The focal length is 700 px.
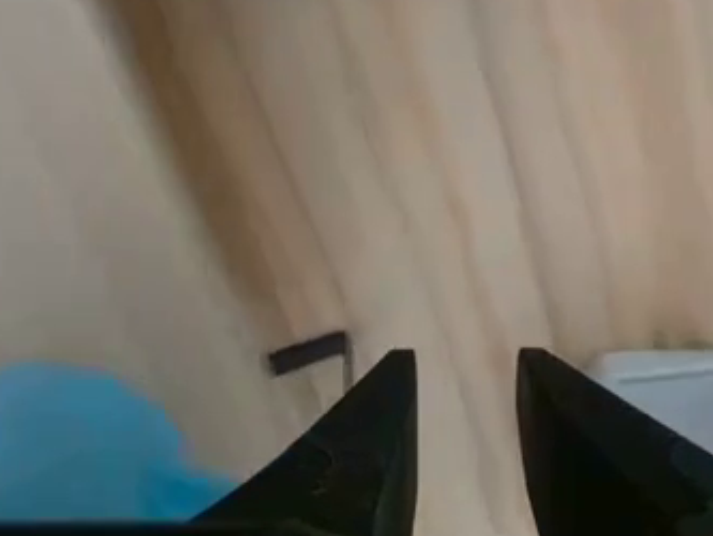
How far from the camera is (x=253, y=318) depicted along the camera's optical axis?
1.057ft

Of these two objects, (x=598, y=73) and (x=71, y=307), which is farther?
(x=598, y=73)

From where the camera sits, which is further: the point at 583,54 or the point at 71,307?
the point at 583,54

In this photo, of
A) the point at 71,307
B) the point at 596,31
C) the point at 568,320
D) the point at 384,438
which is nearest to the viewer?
the point at 384,438

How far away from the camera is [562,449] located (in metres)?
0.081

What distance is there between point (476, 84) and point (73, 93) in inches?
7.33

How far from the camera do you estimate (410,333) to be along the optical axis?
0.327 meters

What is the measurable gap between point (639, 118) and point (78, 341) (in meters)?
0.246

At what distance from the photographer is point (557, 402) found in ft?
0.270

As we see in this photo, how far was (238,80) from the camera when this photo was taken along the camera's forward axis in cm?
28.8

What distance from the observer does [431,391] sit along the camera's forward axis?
33.7 cm

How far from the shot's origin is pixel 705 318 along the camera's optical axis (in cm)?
32.9

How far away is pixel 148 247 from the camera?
156mm

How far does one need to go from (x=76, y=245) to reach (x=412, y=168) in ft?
0.569

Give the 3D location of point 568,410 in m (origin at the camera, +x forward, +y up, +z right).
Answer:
(0.079, -0.017, 0.025)

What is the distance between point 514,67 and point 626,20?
0.168ft

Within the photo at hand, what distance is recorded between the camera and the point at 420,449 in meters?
0.348

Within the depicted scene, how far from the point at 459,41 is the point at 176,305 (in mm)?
181

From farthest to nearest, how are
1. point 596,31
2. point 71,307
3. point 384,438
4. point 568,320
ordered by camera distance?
1. point 568,320
2. point 596,31
3. point 71,307
4. point 384,438

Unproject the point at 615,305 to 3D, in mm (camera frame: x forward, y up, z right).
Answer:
(326, -18, 126)

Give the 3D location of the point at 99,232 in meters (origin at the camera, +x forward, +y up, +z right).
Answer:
(0.155, 0.008, -0.056)

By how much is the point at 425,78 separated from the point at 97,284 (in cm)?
17.7

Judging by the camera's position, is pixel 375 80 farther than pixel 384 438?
Yes
